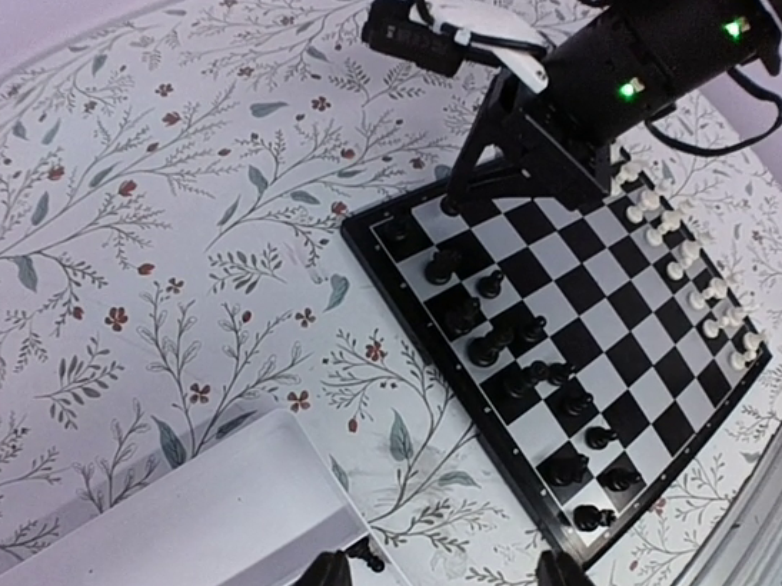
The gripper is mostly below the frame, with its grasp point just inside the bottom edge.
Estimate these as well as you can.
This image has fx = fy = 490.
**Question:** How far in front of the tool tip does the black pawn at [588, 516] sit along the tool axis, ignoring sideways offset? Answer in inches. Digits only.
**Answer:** 5.5

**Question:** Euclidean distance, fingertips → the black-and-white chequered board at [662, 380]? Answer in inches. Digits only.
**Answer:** 11.6

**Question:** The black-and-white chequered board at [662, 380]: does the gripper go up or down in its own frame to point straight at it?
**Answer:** down

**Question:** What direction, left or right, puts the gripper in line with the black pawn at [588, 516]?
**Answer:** right

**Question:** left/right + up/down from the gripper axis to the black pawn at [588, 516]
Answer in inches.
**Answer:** 3.5 right, 5.5 down

